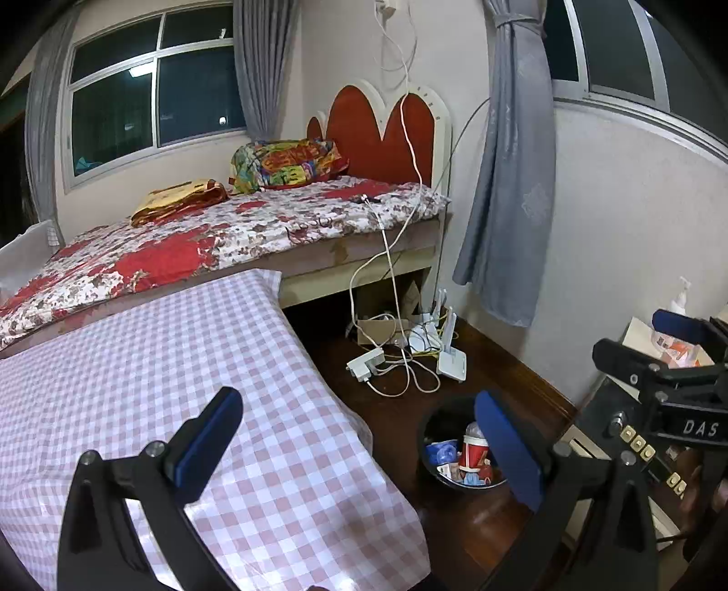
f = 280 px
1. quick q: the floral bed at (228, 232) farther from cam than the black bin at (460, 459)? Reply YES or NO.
YES
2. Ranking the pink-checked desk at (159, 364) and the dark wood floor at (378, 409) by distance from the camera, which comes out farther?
dark wood floor
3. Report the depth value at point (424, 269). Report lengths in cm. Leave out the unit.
113.7
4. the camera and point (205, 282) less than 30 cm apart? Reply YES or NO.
NO
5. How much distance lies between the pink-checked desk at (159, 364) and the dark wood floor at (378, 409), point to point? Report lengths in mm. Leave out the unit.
639
